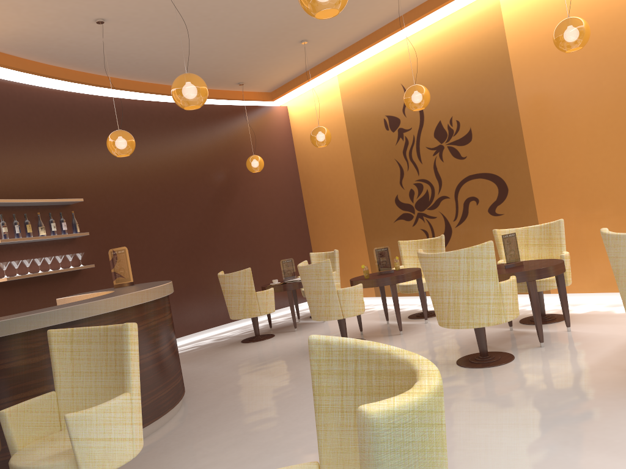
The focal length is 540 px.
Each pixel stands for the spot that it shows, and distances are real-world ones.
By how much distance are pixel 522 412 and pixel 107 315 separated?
2883 millimetres

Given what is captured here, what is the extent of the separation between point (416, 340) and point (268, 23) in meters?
4.23

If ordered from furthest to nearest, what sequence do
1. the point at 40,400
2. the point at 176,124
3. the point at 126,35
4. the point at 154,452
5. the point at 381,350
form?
the point at 176,124, the point at 126,35, the point at 154,452, the point at 40,400, the point at 381,350

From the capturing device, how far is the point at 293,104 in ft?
33.2

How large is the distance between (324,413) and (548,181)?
5792mm

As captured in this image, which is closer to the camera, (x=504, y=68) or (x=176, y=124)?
(x=504, y=68)

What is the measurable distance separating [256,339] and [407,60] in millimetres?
4536

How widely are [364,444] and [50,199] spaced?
6682 mm

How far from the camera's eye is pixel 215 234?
29.5 feet

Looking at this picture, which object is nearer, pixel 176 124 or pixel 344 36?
pixel 344 36

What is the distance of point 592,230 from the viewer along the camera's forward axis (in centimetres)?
610

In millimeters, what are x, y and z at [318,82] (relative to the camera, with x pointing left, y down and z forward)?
(-100, -2620, 9350)

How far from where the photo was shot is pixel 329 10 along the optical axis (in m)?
3.16

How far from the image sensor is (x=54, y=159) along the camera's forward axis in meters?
7.03

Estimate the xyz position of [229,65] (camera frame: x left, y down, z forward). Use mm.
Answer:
(1241, -2515, 8065)

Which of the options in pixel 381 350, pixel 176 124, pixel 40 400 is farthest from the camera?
pixel 176 124

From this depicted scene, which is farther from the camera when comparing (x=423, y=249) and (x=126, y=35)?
(x=423, y=249)

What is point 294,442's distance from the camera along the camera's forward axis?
3.49 meters

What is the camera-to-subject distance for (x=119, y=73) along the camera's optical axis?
7.61 m

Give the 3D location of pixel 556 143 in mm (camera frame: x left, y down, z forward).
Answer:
(-2821, -1054, 6294)

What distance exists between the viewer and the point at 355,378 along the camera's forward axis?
1.41 m

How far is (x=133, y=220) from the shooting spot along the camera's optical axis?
7.95 m

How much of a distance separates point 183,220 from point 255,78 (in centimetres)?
261
